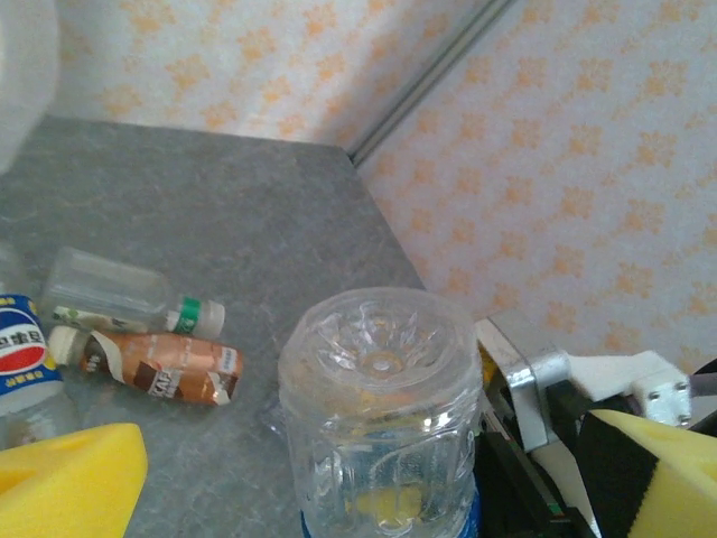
If I'm looking through this camera, how far away is the spot at pixel (35,519)?
A: 0.066 m
B: 0.035 m
Answer:
A
1 m: is the spot at pixel (469,110) farther than that from the camera?
A: No
B: Yes
Answer:
A
I'm trying to tell which is farther from the camera, the spot at pixel (74,209) or the spot at pixel (467,49).
A: the spot at pixel (74,209)
B: the spot at pixel (467,49)
Answer:
B
How far is the spot at pixel (312,252) from where the picture was taken?
A: 2.400 m
B: 4.531 m
C: 0.674 m
D: 1.272 m
Answer:
C
Please estimate how far the spot at pixel (35,519) lies from the spot at pixel (55,146).
A: 0.846 m
B: 0.551 m
Answer:
B
Depth to the spot at pixel (55,146), please.
A: 0.497 m
B: 1.022 m
Answer:
A
At what distance from the camera does the spot at pixel (301,246) appear?
A: 0.669 m
B: 0.392 m
C: 1.140 m
Answer:
A
